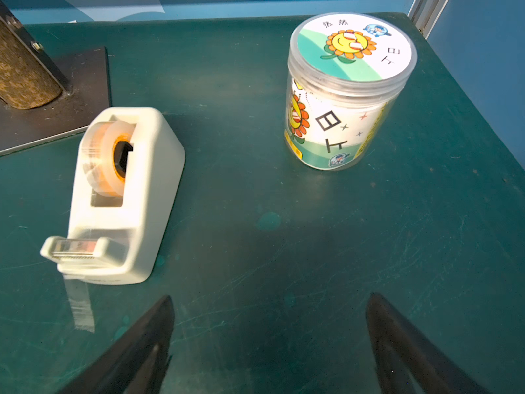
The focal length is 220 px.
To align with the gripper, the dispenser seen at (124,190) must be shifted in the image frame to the right.
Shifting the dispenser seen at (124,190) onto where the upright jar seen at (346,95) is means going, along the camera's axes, 158 millimetres to the right, 61 millimetres up and 10 millimetres back.
